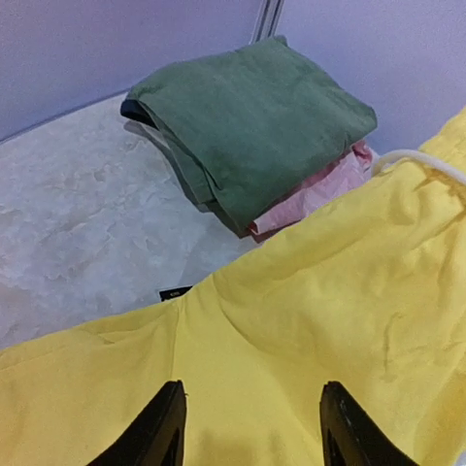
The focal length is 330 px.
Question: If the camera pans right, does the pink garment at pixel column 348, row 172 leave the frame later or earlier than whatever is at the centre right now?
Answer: later

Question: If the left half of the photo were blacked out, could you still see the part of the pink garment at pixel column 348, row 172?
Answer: yes

